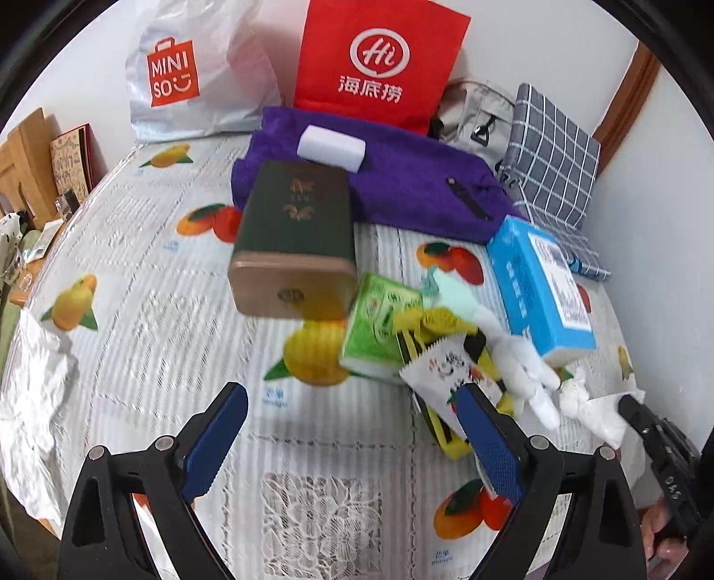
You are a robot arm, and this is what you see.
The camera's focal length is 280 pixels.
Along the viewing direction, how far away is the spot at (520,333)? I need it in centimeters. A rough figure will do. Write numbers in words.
Twenty-three centimetres.

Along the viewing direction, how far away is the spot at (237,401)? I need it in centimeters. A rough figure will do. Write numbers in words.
Ten centimetres.

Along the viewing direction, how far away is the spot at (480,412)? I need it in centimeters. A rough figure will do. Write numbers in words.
Nine centimetres.

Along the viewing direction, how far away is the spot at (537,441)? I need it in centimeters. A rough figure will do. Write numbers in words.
Six centimetres.

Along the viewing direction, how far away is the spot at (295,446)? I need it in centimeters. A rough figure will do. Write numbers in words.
Sixteen centimetres.

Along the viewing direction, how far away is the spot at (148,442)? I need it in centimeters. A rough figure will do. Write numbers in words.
Thirteen centimetres.

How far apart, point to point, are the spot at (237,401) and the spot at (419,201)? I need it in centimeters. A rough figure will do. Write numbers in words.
Twenty-four centimetres.

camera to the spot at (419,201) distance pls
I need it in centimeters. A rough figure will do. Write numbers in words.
Twenty-six centimetres.

